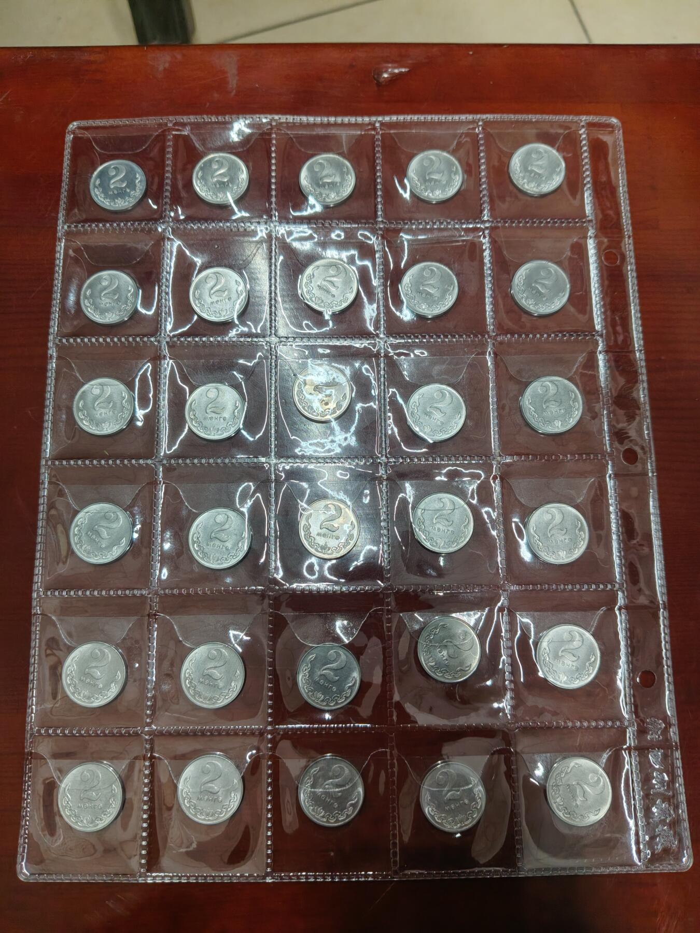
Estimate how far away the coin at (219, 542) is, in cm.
22.3
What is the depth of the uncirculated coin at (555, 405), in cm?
23.1
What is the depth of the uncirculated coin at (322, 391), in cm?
23.2
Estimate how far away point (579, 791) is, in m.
0.212
